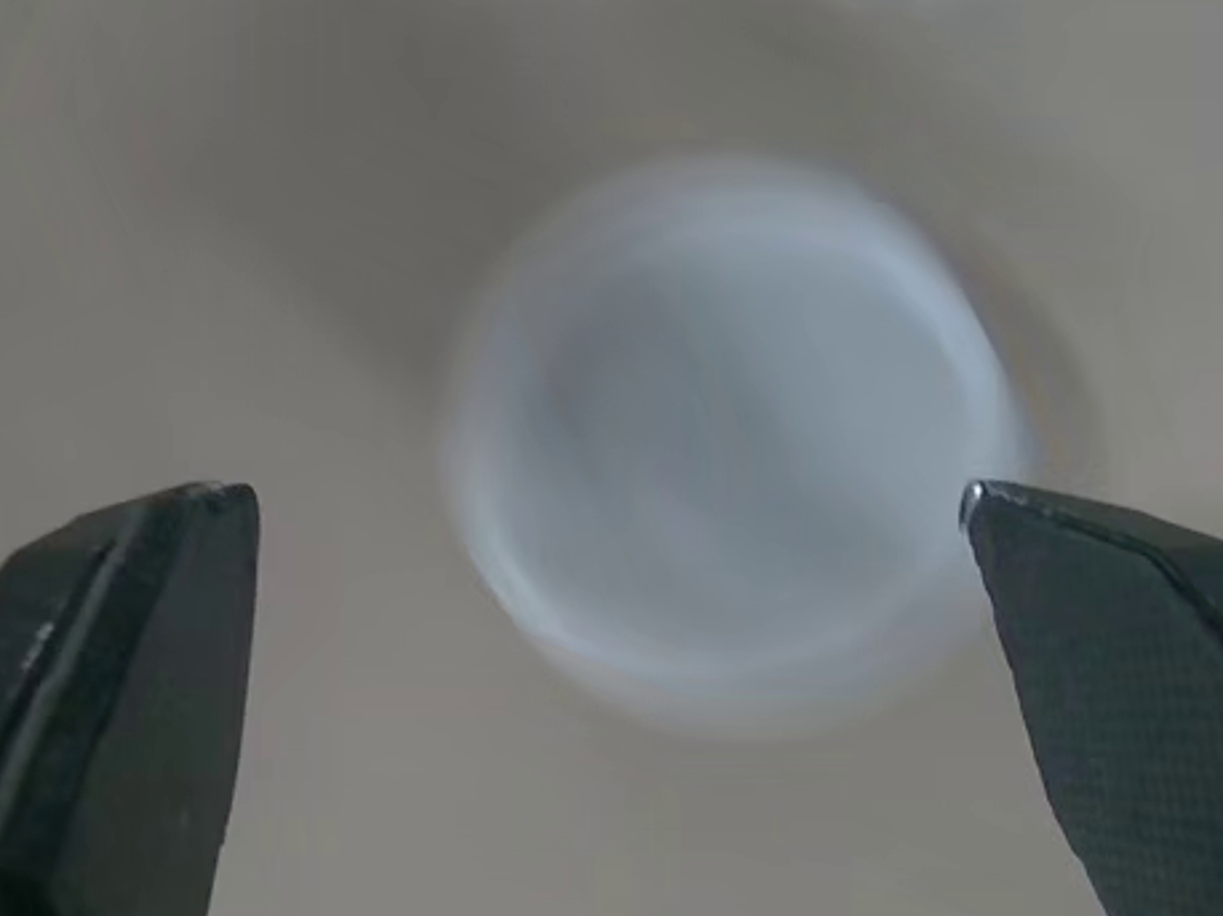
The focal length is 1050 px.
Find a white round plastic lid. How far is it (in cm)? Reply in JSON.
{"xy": [732, 388], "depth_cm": 12.8}
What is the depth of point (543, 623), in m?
0.126
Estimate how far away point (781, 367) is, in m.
0.127
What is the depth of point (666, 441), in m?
0.128
